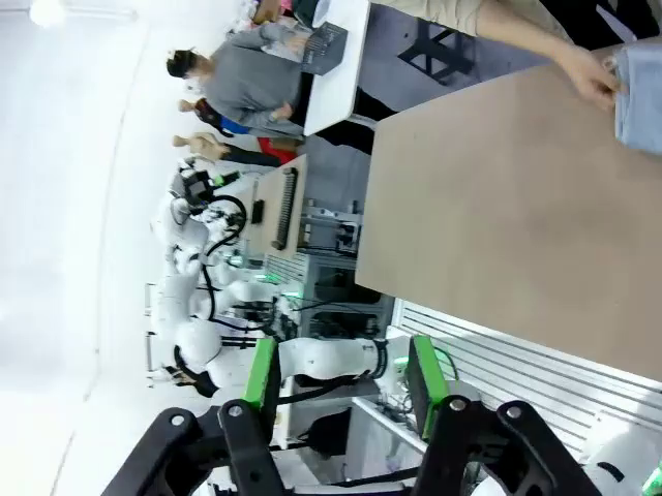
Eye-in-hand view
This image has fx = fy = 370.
Does point [71, 331] lie farther from the camera than point [216, 357]? (yes/no)
Answer:
Yes.
Would you say point [387, 382] lies more than 2.7 meters from where the camera is? (yes/no)
Answer:
No.
Depth to point [98, 300], please. Use m. No need to be exact. Number only.
Answer:
4.6
